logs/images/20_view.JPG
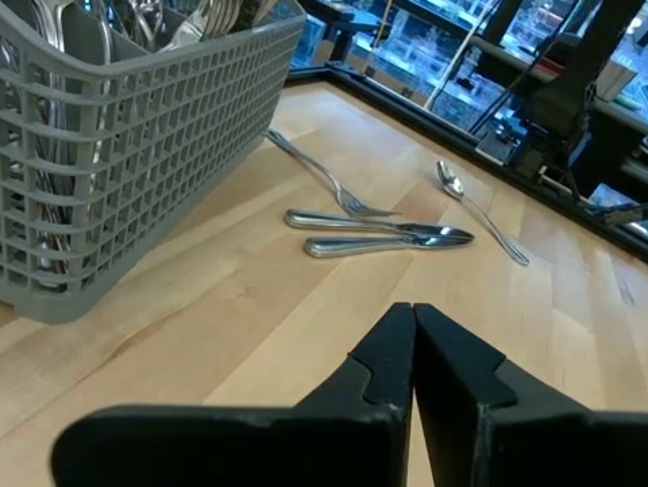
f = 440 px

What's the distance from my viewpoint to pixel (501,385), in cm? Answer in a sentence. Pixel (501,385) is at a depth of 6.2 cm.
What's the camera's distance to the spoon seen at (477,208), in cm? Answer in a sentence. Along the camera's viewing axis, the spoon seen at (477,208) is 53.8 cm out.
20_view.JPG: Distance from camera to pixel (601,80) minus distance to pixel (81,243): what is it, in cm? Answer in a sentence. Behind pixel (81,243), at a greater camera distance, sits pixel (601,80), by 71.2 cm.
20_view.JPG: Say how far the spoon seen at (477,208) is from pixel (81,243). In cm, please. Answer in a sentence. The distance separating the spoon seen at (477,208) and pixel (81,243) is roughly 45.4 cm.
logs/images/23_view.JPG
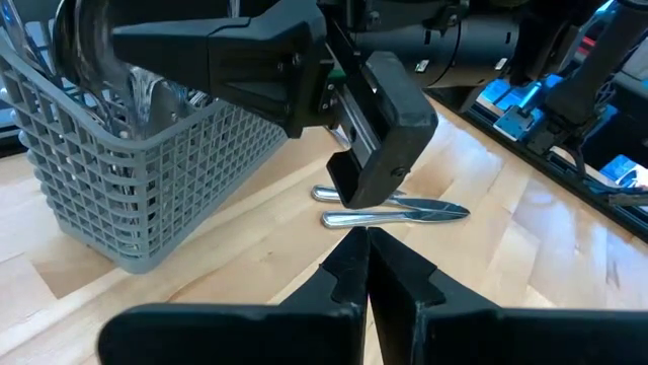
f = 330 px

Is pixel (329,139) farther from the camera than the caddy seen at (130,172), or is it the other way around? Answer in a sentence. Between pixel (329,139) and the caddy seen at (130,172), the object deeper in the scene is pixel (329,139).
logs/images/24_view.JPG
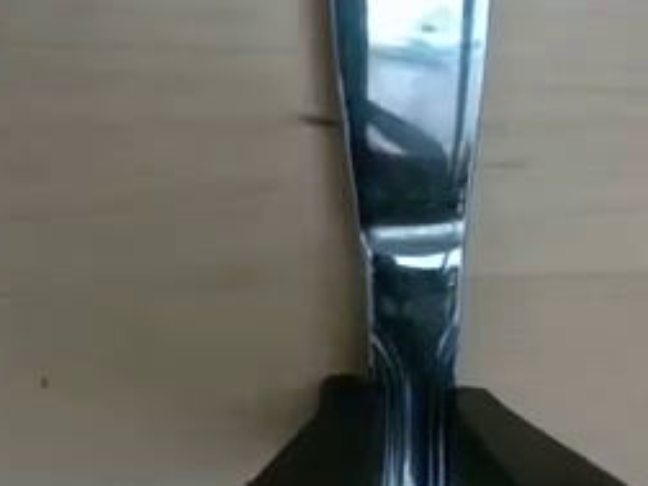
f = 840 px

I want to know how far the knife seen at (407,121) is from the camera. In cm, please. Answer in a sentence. Seen from the camera, the knife seen at (407,121) lies at a depth of 9.6 cm.
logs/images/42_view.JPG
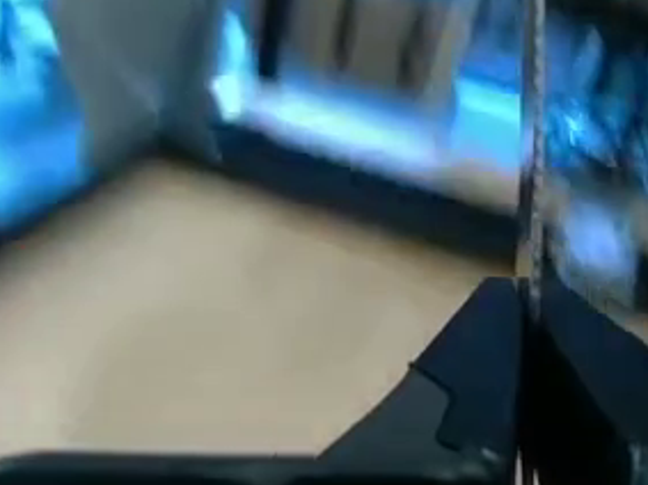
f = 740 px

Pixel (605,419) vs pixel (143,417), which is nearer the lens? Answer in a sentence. The nearer to the camera, of pixel (605,419) and pixel (143,417), is pixel (605,419).
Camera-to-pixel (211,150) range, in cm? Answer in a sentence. The distance between the lens and pixel (211,150) is 52.2 cm.
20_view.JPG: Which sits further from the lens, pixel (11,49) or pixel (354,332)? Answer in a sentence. Of pixel (354,332) and pixel (11,49), the more remote from the camera is pixel (354,332).
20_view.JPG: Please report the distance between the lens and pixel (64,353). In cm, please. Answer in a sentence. From where the picture was taken, pixel (64,353) is about 21.4 cm away.
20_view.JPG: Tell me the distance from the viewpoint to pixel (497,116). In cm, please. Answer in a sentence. The distance between the lens and pixel (497,116) is 88.8 cm.
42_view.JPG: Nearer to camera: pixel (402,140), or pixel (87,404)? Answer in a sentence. Out of pixel (402,140) and pixel (87,404), closest to the camera is pixel (87,404).
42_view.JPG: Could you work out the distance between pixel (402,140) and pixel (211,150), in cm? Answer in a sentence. The distance separating pixel (402,140) and pixel (211,150) is roughly 14.6 cm.
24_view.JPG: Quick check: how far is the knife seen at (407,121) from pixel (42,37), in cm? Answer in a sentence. The estimated distance from pixel (42,37) to the knife seen at (407,121) is 4.0 cm.
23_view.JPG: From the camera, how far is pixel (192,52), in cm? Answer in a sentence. The camera sees pixel (192,52) at a depth of 12.6 cm.
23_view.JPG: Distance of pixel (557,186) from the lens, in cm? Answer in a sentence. The camera is separated from pixel (557,186) by 58.1 cm.
